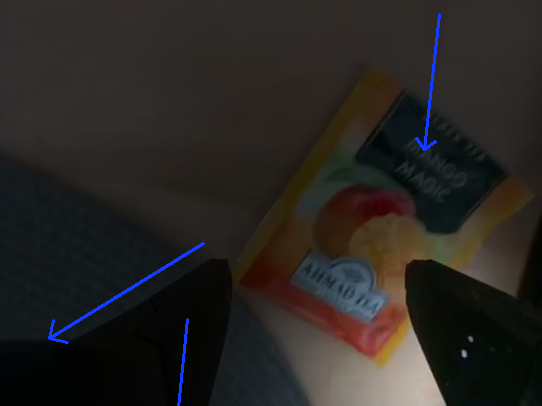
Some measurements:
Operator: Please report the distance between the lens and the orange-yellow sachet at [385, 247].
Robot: 0.115 meters
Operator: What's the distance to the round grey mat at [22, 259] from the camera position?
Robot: 0.108 meters
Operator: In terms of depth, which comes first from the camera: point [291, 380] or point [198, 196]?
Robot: Point [198, 196]
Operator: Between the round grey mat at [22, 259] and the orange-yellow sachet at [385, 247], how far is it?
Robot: 0.109 meters
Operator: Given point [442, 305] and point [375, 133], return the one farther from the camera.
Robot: Point [375, 133]
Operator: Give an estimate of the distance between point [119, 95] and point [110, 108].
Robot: 0.004 meters
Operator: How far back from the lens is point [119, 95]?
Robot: 0.097 meters
